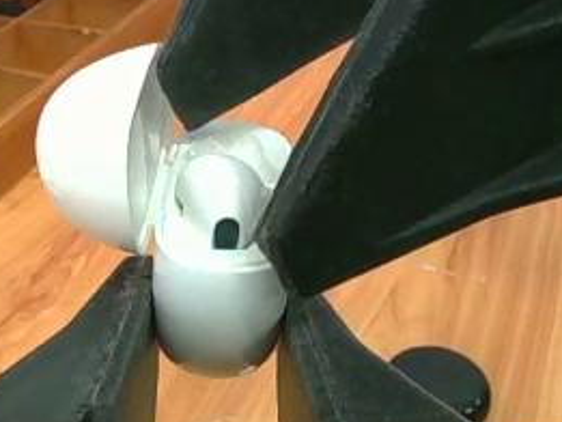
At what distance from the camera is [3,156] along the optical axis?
528mm

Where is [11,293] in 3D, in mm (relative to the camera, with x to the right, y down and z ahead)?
(-149, 46, 458)

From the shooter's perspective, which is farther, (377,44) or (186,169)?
(186,169)

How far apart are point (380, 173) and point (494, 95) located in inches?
0.61

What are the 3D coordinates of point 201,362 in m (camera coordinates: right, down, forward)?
(-0.012, 0.022, 0.122)

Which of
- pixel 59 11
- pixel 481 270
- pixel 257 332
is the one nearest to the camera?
pixel 257 332

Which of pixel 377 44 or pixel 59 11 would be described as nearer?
pixel 377 44

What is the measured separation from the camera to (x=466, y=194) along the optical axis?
0.104 metres

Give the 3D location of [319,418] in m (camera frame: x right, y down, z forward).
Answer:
(0.004, 0.020, 0.083)

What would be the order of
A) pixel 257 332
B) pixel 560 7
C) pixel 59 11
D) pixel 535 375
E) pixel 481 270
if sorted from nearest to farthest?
pixel 560 7
pixel 257 332
pixel 535 375
pixel 481 270
pixel 59 11

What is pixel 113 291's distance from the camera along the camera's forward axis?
4.99 inches

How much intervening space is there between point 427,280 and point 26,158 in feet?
0.903

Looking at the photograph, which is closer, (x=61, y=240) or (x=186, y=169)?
(x=186, y=169)

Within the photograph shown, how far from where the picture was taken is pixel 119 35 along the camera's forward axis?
0.649 m

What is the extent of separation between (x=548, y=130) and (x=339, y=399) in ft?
0.137

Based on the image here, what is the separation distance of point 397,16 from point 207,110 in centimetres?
5.6

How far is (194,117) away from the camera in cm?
13.9

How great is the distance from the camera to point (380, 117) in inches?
3.61

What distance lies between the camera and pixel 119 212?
11.5 cm

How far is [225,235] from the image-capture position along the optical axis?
12.0cm

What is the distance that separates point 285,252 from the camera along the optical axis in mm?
102

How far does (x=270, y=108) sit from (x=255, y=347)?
20.63 inches

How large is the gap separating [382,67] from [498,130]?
1.9 cm
